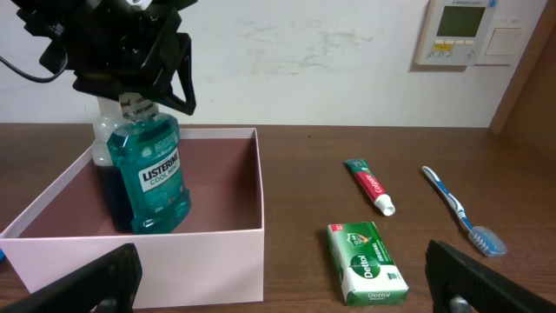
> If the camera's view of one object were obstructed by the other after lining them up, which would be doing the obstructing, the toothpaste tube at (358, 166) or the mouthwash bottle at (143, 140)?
the mouthwash bottle
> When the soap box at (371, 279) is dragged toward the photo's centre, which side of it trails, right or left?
right
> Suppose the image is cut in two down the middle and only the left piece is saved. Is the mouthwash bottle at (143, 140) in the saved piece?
yes
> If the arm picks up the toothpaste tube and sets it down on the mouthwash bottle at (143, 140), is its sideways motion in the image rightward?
no
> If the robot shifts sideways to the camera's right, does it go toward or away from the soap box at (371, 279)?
toward
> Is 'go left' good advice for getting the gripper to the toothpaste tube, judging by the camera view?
no
